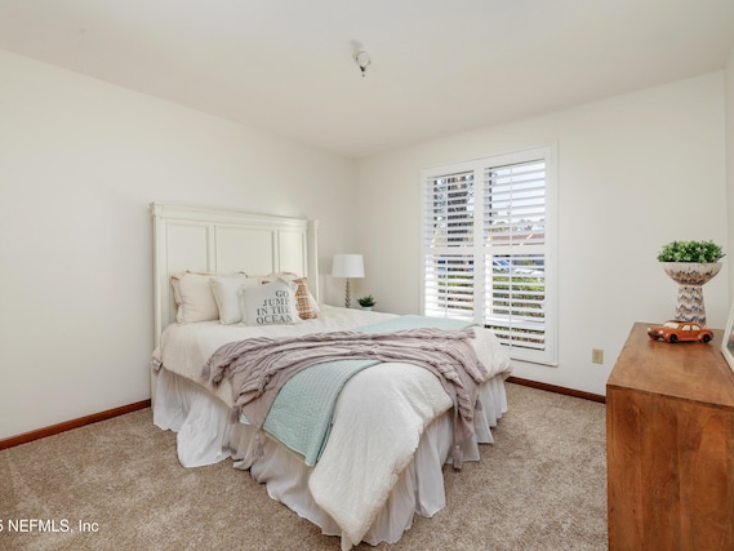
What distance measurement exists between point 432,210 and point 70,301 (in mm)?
3266

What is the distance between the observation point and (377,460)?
56.6 inches

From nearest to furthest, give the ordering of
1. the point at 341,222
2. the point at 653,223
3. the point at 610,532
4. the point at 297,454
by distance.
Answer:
the point at 610,532, the point at 297,454, the point at 653,223, the point at 341,222

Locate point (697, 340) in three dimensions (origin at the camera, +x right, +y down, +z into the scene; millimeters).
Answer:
(1434, 280, 1626)

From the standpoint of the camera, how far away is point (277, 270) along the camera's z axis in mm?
3821

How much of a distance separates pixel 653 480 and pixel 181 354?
8.50ft

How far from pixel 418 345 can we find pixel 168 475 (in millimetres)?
1548

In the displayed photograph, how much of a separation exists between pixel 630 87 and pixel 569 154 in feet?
1.95

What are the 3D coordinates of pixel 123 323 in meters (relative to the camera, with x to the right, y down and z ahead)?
(-1.88, 0.37, 2.91)

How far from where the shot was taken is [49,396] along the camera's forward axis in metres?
2.57

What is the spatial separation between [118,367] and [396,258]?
286 centimetres

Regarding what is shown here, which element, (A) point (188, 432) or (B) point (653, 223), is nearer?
(A) point (188, 432)

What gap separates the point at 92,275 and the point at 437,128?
10.5 feet

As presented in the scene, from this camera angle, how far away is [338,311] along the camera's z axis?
3.53 metres

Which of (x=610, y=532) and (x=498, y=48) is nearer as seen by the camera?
(x=610, y=532)

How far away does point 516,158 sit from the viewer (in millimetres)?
3452

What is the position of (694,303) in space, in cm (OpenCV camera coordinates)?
(156, 13, 178)

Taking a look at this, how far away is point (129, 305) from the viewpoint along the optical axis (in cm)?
295

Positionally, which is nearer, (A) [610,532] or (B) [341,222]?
(A) [610,532]

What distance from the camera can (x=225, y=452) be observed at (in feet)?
7.47

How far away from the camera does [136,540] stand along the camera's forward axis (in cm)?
159

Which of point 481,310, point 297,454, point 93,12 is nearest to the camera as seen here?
point 297,454

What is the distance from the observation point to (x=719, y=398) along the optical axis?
3.10 feet
